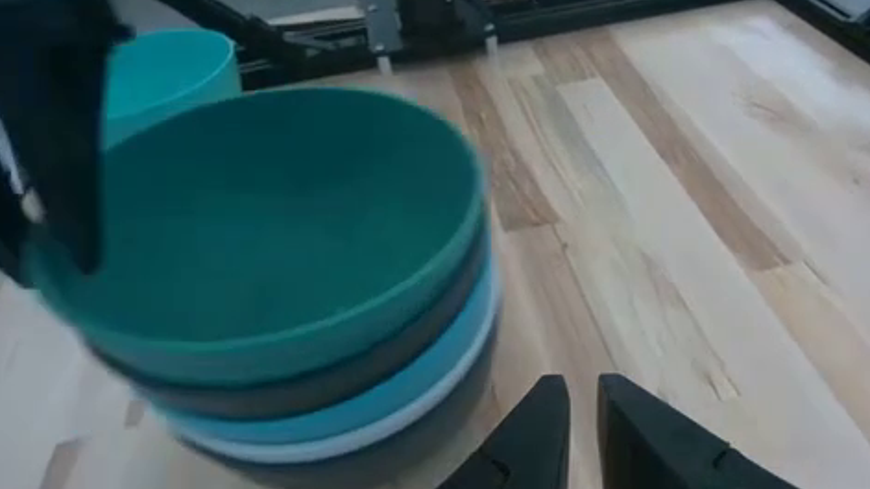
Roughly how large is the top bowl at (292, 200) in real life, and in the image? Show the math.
Real size: about 13.8 cm
Edge pixels: (46, 300), (478, 173)
Size in the image = sqrt((478 - 46)^2 + (300 - 173)^2) = 450 px
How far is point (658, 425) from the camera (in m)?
0.08
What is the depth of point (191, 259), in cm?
24.3
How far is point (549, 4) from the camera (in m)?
0.64
